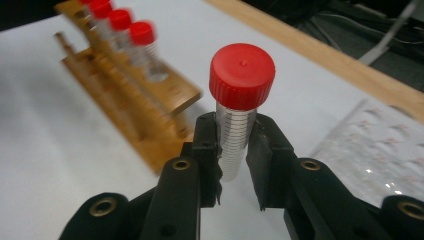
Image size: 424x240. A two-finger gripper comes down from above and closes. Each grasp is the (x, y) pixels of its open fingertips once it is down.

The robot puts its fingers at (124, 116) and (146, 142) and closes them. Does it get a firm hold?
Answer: Yes

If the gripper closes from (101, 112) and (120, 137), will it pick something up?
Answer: No

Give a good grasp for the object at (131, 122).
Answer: [[118, 117], [148, 143]]

